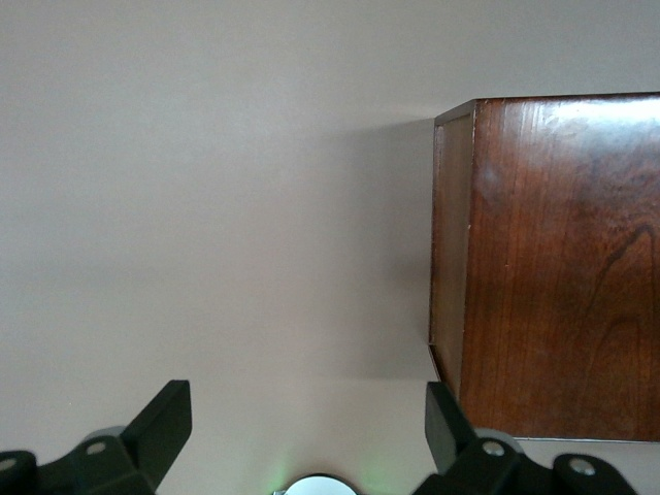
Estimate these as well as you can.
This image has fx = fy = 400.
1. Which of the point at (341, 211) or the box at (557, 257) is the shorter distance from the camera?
box at (557, 257)
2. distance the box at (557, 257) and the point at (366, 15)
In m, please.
0.392
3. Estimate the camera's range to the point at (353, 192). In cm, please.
58.5
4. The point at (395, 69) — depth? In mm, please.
541
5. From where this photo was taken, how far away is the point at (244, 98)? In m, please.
0.566
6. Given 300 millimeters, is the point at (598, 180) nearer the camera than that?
No
